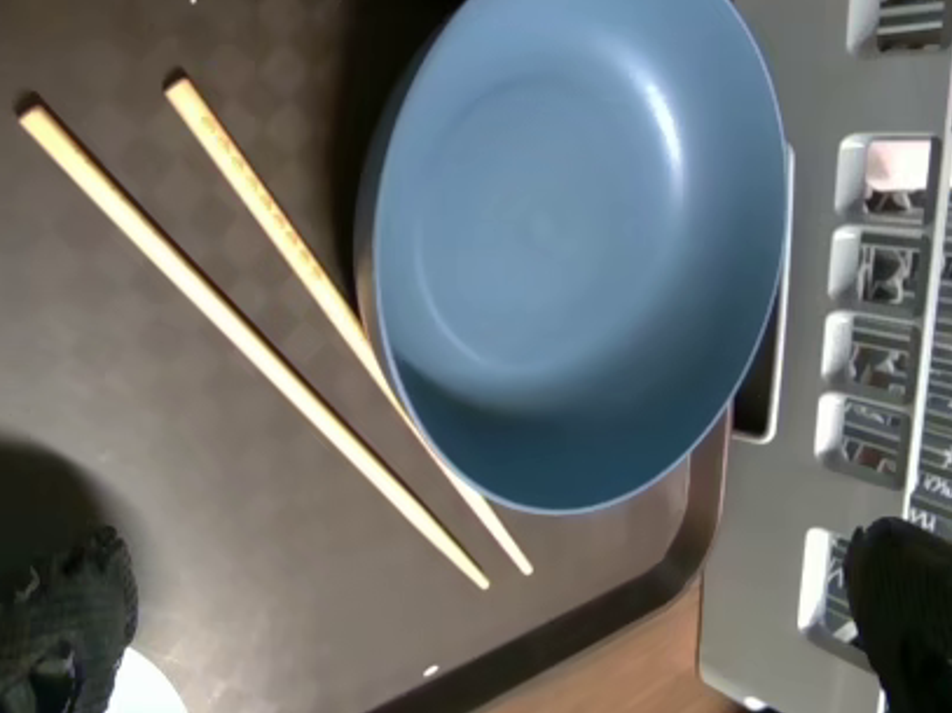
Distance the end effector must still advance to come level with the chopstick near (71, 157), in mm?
Around 126mm forward.
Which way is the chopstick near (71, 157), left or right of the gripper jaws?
From what I can see, left.
